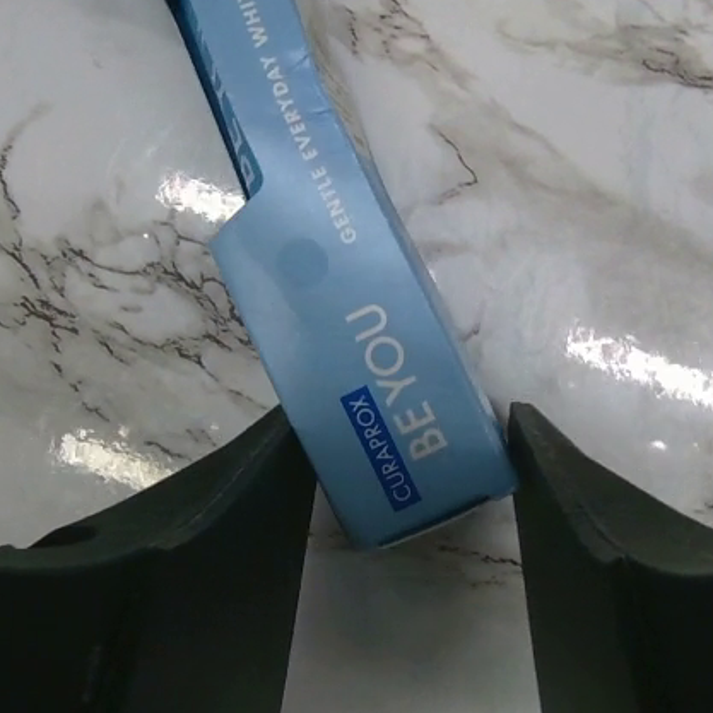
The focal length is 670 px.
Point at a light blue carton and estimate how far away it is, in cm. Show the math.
Location: (329, 286)
Opposite edges: (216, 257), (379, 182)
Size in pixels = √((379 − 216)² + (257 − 182)²) = 179 px
Physical size ≈ 3.1 cm
Depth = focal length × physical size / size in pixels = 670 × 3.1 / 179 = 11.6 cm
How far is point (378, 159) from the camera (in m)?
0.16
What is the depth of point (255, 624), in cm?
9.6
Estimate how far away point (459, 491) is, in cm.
11.7
